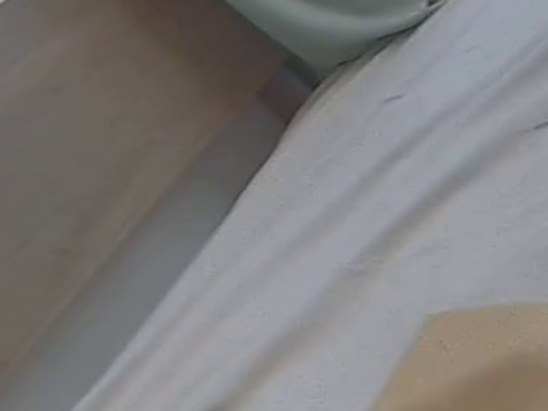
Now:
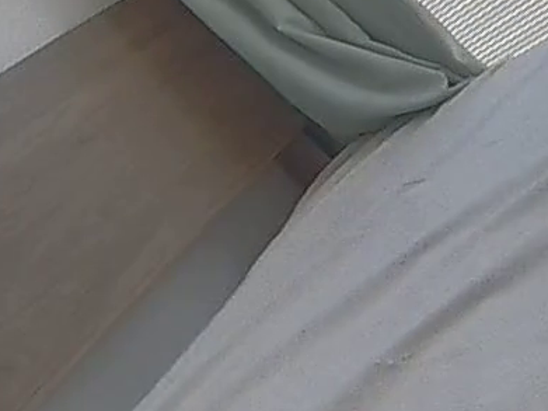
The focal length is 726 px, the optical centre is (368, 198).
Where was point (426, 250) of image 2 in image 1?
[401, 157]
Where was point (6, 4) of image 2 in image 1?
out of view
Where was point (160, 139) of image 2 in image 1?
[136, 82]
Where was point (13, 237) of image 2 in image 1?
out of view
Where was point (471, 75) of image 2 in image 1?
out of view
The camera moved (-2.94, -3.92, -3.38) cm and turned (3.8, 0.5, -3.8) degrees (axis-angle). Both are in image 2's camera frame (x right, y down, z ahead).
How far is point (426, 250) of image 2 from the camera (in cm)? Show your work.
Match in image 1: (401, 157)
Lens distortion: small
With the camera's turn undone = (401, 157) rotated by (-3.8, -0.5, 3.8) degrees = (396, 207)
Disparity in y = 207 − 250 = -43 px
Pixels from centre = 207 − 198 = 9 px
Depth = (focal length × move down − pixels from centre × move ahead) / disparity = (726 × (-3.92) − 9 × (-3.38)) / (-43) = (-2845.92 − (-30.42)) / (-43) = -2815.5 / (-43) = 65.5 cm
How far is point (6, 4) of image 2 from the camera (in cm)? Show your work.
Match in image 1: out of view, so can't triangulate
Estimated depth ≈ 110.4 cm
